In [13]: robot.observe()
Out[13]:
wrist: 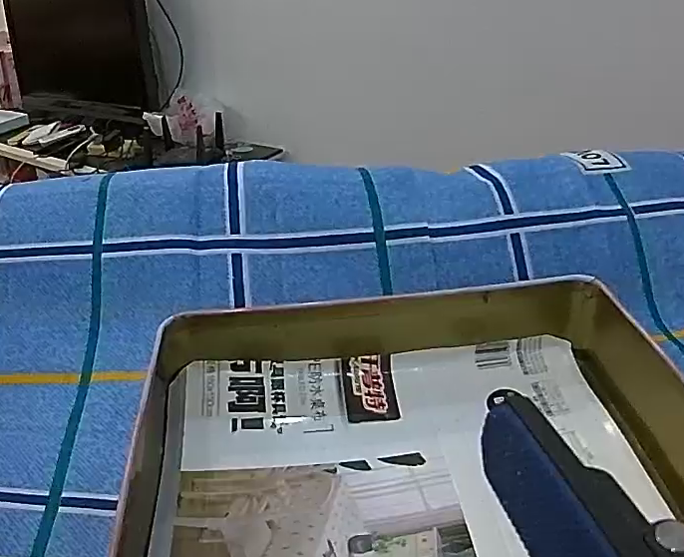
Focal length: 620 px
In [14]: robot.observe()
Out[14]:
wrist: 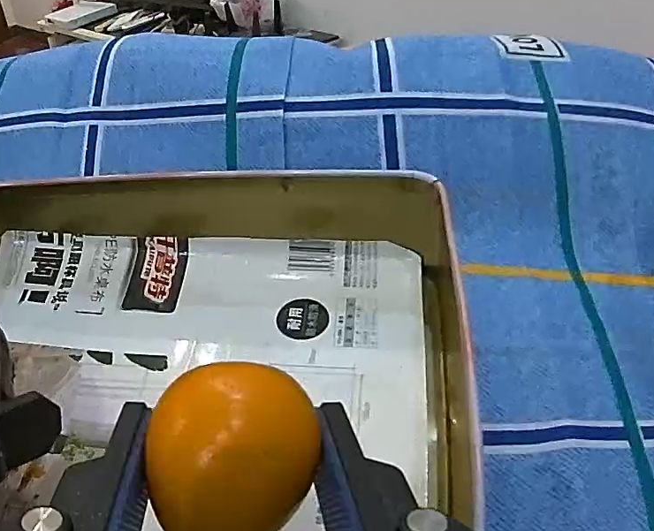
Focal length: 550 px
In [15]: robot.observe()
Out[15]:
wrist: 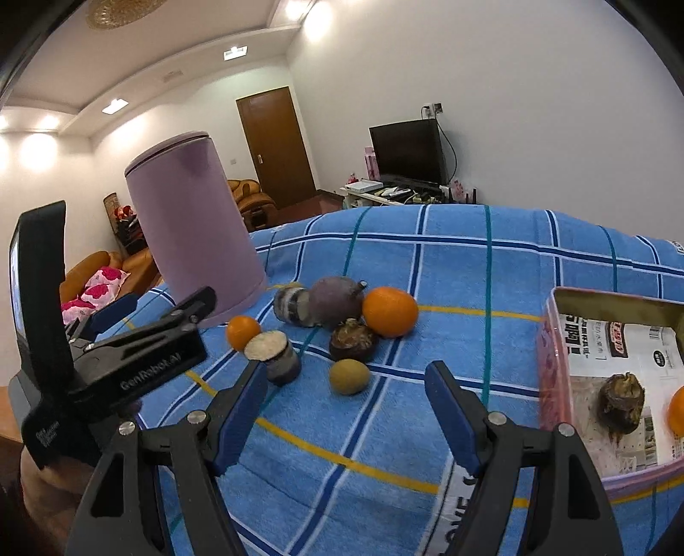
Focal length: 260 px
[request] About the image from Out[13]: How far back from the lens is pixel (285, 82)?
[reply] about 61.0 in
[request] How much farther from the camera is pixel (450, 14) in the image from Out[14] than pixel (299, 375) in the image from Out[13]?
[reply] 36.6 in
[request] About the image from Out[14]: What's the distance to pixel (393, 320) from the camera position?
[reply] about 7.8 in
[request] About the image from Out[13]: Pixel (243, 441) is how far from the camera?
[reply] about 9.8 in
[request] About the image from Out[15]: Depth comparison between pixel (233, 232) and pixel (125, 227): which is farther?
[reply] pixel (125, 227)
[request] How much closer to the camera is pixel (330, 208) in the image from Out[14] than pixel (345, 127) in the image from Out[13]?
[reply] 51.6 in
